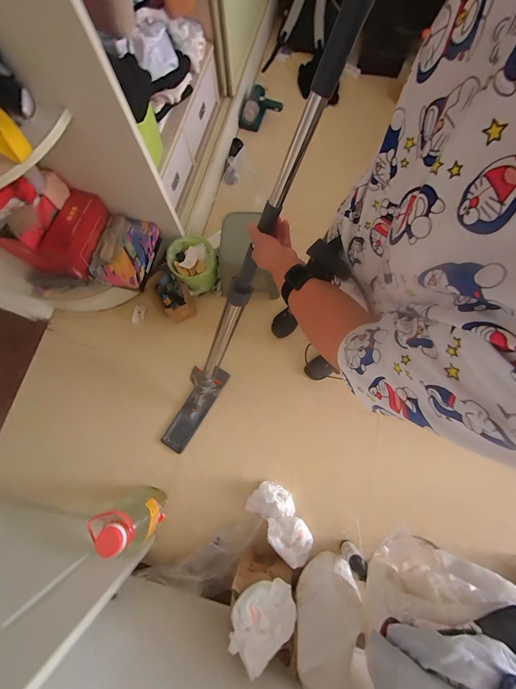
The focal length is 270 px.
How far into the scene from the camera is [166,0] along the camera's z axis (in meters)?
0.997

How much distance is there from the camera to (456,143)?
0.183 metres

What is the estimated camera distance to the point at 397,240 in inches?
9.34

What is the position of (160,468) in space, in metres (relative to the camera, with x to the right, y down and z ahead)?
(-0.425, 0.544, 1.195)

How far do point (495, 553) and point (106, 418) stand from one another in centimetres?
188.7

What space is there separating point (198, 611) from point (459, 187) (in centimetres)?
141.3

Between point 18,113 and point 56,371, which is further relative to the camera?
point 56,371

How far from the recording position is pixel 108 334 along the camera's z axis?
1301 millimetres

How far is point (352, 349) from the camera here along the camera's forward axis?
0.305m

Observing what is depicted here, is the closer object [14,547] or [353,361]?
[353,361]

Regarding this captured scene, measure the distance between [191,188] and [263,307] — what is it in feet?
2.168

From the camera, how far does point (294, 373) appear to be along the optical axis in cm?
127.0

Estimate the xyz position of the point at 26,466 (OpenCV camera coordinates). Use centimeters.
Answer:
(-97.3, 51.4, 114.9)

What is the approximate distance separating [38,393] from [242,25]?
2.006 metres

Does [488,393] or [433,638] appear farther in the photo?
[433,638]

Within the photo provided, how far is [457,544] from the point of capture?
124.7 centimetres

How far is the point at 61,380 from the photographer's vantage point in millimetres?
1261

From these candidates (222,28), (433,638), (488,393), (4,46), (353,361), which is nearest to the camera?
(488,393)

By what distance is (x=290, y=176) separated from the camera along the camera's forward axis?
42.4cm

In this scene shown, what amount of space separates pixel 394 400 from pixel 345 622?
1.112 m

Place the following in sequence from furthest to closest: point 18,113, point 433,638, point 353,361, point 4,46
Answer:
point 4,46 > point 18,113 > point 433,638 > point 353,361

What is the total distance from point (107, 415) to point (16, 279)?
691mm

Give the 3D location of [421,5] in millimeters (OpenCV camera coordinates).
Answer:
(744, -1539, 1239)
